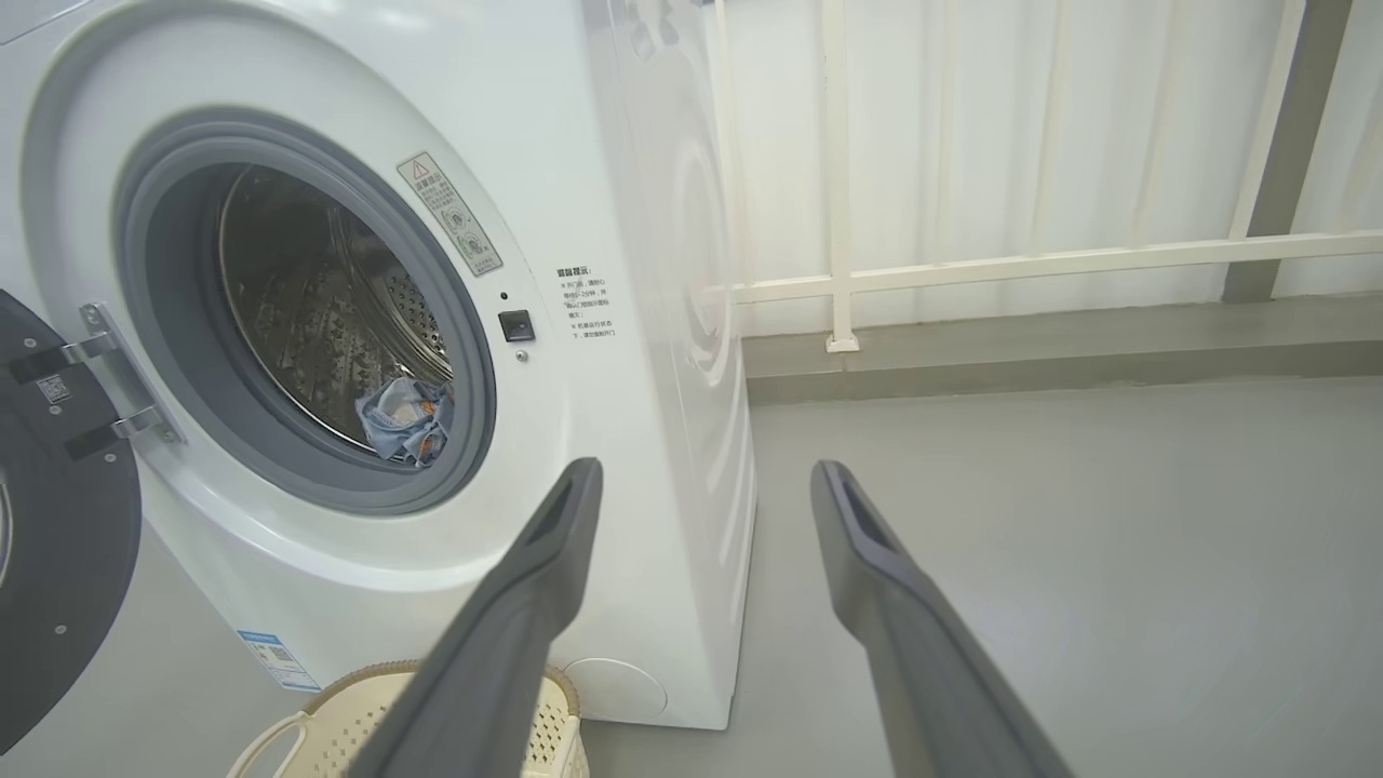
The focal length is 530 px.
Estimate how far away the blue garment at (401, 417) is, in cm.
56.4
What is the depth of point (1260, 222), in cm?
103.4
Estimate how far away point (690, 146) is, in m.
0.503
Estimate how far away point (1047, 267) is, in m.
1.143
